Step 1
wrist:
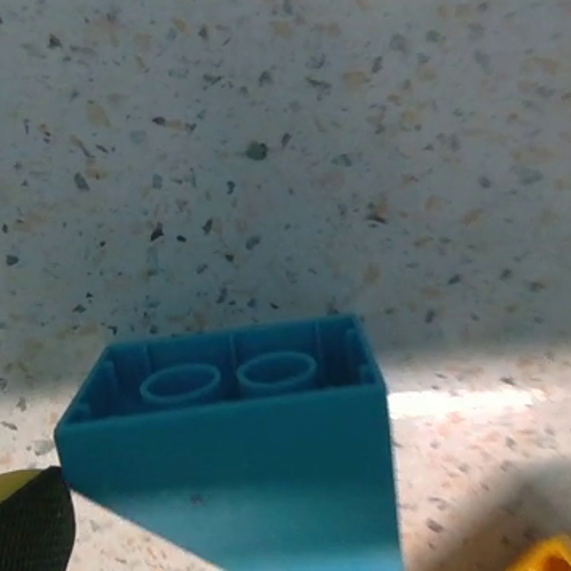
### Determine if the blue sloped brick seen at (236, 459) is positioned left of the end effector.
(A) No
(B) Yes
B

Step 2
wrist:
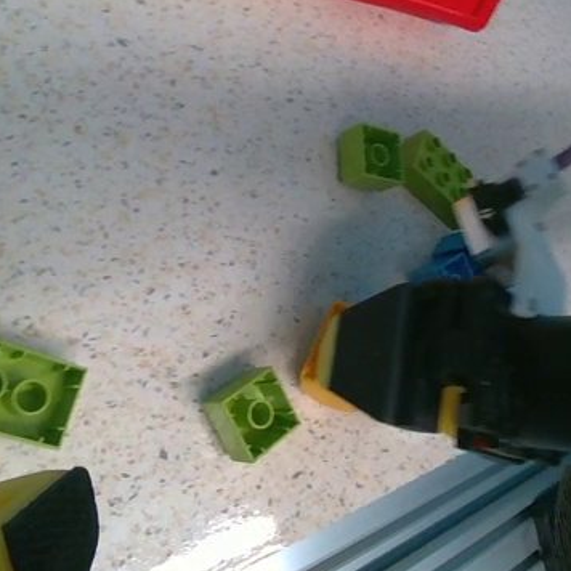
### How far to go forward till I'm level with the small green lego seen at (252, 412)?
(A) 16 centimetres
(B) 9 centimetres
A

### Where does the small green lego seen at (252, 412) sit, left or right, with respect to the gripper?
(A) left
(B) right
A

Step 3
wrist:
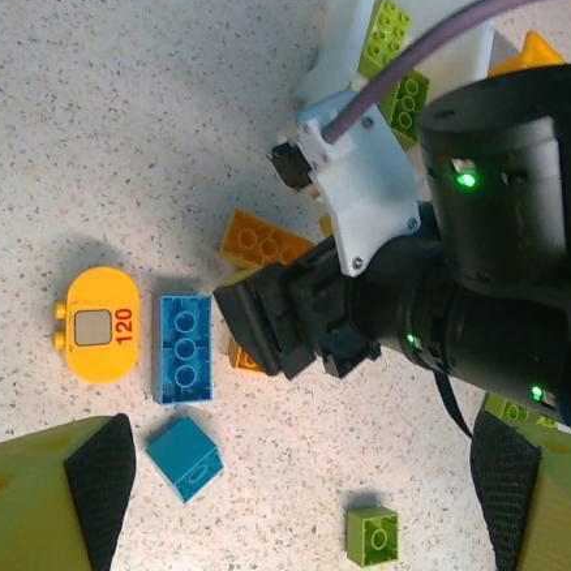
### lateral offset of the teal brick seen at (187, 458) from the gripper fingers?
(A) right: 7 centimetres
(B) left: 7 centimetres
B

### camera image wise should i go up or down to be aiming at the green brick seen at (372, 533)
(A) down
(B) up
A

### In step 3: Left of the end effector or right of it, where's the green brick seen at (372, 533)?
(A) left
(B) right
B

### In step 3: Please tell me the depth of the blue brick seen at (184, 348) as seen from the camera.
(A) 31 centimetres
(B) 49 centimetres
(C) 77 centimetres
A

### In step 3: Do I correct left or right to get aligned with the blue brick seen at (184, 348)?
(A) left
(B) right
A

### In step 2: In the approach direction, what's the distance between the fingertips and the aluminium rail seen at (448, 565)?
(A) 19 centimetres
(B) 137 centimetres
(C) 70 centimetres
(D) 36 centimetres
A

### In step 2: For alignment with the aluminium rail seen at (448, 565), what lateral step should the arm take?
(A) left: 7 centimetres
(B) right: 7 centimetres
B

